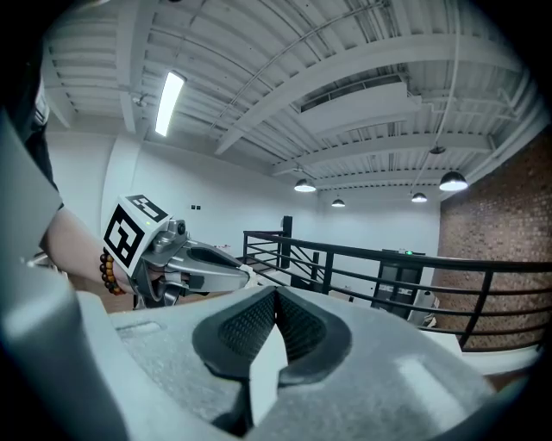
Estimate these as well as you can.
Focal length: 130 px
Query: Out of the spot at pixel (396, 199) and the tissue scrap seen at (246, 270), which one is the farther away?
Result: The spot at pixel (396, 199).
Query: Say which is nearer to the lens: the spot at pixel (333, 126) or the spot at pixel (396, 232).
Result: The spot at pixel (333, 126).
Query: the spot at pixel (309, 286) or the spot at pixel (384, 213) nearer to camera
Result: The spot at pixel (309, 286).
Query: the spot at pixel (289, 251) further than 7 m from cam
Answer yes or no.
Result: No.
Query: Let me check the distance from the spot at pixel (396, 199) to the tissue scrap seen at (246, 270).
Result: 7.03 m.
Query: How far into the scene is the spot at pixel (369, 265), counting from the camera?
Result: 5.31 m.
